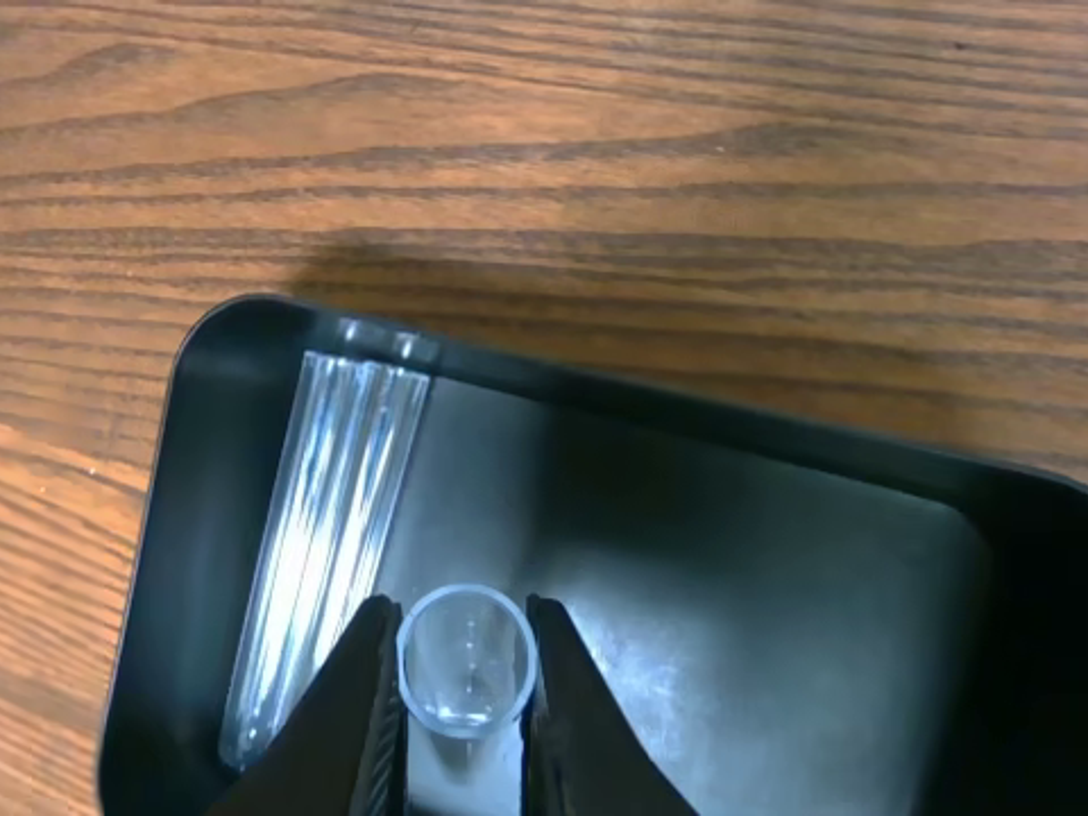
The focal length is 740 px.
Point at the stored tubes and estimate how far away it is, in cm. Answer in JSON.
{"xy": [336, 522], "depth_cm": 19.4}
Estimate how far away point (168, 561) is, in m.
0.17
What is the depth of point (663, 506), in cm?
17.6
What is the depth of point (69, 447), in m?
0.23
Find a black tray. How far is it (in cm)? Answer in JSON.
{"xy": [1080, 595], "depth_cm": 13.1}
